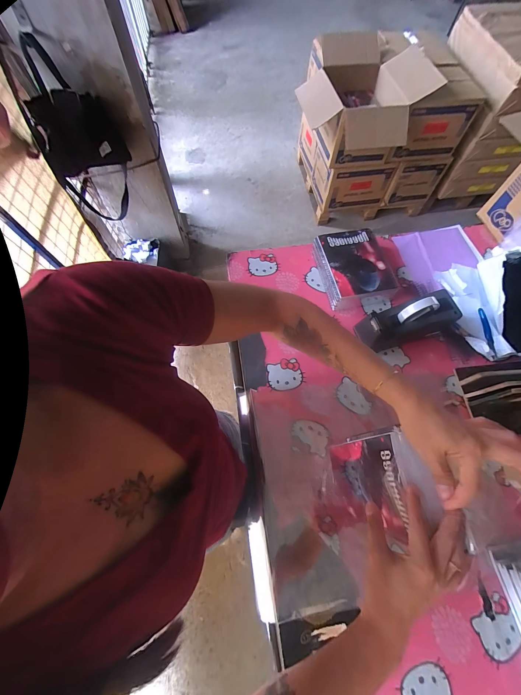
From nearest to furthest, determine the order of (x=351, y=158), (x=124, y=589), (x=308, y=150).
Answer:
(x=124, y=589) < (x=351, y=158) < (x=308, y=150)

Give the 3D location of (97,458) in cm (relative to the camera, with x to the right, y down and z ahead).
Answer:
(-11.9, 8.1, 19.9)

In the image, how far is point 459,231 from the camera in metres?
0.84

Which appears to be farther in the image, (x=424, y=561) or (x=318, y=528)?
(x=318, y=528)

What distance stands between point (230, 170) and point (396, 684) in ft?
9.22

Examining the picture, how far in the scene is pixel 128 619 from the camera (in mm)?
197

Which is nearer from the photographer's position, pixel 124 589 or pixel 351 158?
pixel 124 589

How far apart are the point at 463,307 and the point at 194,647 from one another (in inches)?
64.10

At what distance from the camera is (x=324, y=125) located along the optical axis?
1.59 meters

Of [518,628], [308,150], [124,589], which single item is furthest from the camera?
[308,150]

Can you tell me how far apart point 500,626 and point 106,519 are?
2.202 ft

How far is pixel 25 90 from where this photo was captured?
91.0cm

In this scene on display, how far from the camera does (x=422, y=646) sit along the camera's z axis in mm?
448

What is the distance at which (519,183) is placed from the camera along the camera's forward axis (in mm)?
734

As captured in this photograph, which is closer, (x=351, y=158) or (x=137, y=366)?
(x=137, y=366)

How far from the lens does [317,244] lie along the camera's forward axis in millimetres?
721

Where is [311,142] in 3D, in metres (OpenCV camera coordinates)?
(0.400, -1.594, 2.121)

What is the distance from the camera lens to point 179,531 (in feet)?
0.81

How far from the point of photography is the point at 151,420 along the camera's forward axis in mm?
239

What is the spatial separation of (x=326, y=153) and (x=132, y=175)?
1.20 m

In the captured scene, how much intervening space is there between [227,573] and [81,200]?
173.3cm

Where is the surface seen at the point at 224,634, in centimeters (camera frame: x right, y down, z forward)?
(-14.9, 120.0, 114.0)

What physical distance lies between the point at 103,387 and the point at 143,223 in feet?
4.95
